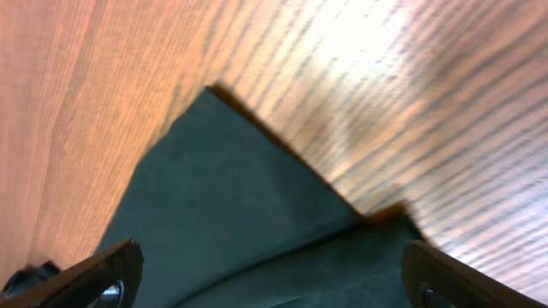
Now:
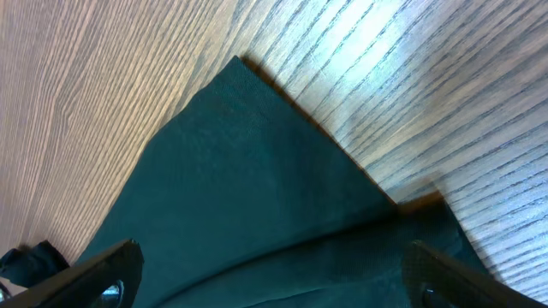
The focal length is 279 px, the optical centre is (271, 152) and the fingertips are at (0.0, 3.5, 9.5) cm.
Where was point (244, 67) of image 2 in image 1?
[216, 97]
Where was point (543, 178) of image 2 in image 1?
[489, 187]
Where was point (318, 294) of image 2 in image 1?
[298, 303]
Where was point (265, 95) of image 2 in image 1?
[236, 121]
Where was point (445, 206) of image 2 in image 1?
[406, 216]
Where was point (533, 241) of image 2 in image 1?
[487, 245]
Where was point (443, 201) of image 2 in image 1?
[403, 211]
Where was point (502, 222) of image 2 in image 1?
[458, 229]
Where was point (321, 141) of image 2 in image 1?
[290, 160]
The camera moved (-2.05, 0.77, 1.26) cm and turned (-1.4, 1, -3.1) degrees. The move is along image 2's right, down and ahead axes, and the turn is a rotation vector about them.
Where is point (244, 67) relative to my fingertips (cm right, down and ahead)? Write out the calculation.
Same point in image 1: (216, 97)
Lens distortion: small
Without the rotation = (216, 97) rotated by (1.4, -1, 3.1) degrees = (214, 87)
Shift in x = 214 − 244 = -30 px
Pixels from centre = 214 − 271 = -57 px
Depth = (focal length × move right − pixels from centre × move ahead) / shift = (279 × (-2.05) − (-57) × 1.26) / (-30) = (-571.95 − (-71.82)) / (-30) = -500.13 / (-30) = 16.7 cm
Right of the camera = (x − centre x) × depth / focal length = (244 − 271) × 16.7 / 279 = -1.6 cm
Down from the camera = (y − centre y) × depth / focal length = (67 − 152) × 16.7 / 279 = -5.1 cm
From the fingertips = (right, down, depth) − fingertips = (-1.6, -5.1, 16.7) − (0.0, 3.5, 9.5) = (-1.6, -8.6, 7.2) cm
If I closed now, would that point be between the fingertips? no
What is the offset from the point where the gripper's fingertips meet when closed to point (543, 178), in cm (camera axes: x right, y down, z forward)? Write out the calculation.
Same point in image 1: (489, 187)
Lens distortion: small
Without the rotation = (489, 187) rotated by (1.4, -1, 3.1) degrees = (479, 191)
Shift in x = 479 − 543 = -64 px
Pixels from centre = 479 − 271 = 208 px
Depth = (focal length × move right − pixels from centre × move ahead) / shift = (279 × (-2.05) − 208 × 1.26) / (-64) = (-571.95 − 262.08) / (-64) = -834.03 / (-64) = 13.0 cm
Right of the camera = (x − centre x) × depth / focal length = (543 − 271) × 13.0 / 279 = 12.7 cm
Down from the camera = (y − centre y) × depth / focal length = (178 − 152) × 13.0 / 279 = 1.2 cm
From the fingertips = (right, down, depth) − fingertips = (12.7, 1.2, 13.0) − (0.0, 3.5, 9.5) = (12.7, -2.3, 3.5) cm
If I closed now, would that point be between the fingertips? no
